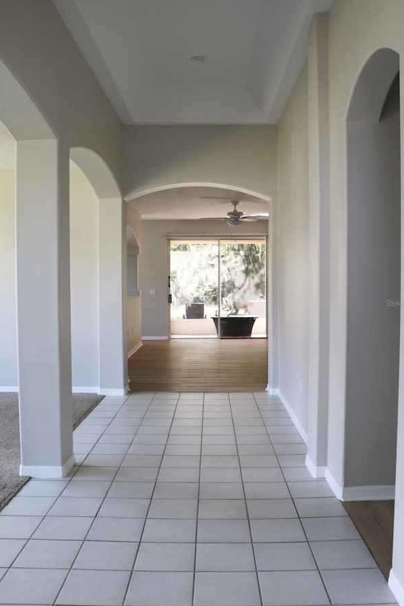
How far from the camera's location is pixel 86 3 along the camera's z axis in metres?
2.81

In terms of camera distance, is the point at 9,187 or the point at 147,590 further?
the point at 9,187

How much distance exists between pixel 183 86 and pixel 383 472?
3.91 m

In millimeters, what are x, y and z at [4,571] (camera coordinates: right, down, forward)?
(-888, 1207, 1936)

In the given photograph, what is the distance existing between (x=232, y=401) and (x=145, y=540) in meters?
2.60

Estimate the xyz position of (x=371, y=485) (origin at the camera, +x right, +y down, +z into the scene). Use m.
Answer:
(0.98, 1.06, 2.49)

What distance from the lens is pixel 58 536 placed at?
2.20m

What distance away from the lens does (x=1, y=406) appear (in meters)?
4.54

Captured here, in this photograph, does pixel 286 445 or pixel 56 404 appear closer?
pixel 56 404

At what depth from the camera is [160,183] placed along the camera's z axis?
15.8ft

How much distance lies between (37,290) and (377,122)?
229 centimetres

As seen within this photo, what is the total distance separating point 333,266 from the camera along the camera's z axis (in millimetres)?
2647

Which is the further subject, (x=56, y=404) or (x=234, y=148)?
(x=234, y=148)

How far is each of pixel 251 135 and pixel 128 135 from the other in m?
1.36

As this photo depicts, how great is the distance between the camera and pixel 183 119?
462 centimetres

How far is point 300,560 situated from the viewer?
6.51 ft

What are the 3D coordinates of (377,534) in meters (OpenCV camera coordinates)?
(0.88, 1.16, 2.16)

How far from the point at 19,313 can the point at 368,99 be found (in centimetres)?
244

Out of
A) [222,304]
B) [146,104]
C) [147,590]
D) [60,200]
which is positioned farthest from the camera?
[222,304]

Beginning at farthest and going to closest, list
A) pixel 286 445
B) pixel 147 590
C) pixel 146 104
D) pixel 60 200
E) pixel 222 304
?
1. pixel 222 304
2. pixel 146 104
3. pixel 286 445
4. pixel 60 200
5. pixel 147 590

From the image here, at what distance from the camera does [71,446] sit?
306cm

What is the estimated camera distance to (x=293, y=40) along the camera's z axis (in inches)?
122

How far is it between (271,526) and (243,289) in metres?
7.99
